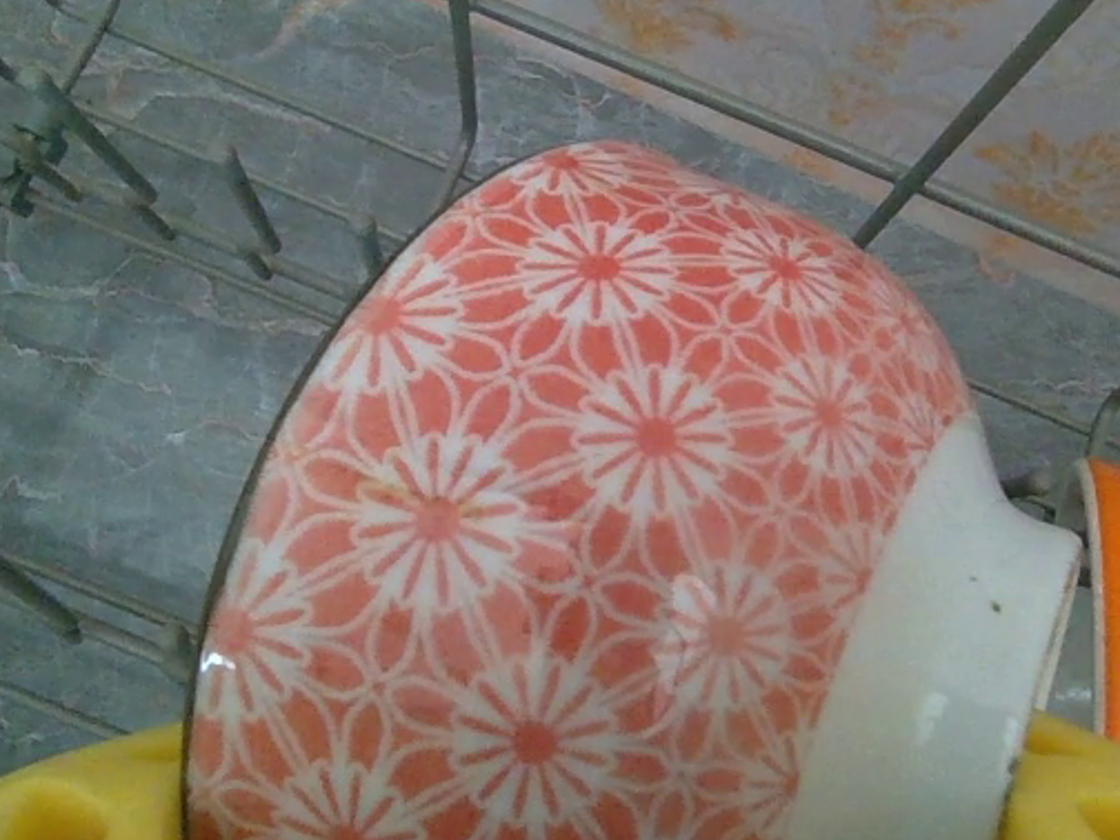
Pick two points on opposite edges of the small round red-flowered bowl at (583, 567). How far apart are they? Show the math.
Actual span ≈ 7.5 cm
Opposite edges: (223, 554), (1076, 554)
Apparent span = 1076 - 223 = 853 px
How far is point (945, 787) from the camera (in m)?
0.068
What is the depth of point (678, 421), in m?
0.070
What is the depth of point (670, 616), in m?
0.065
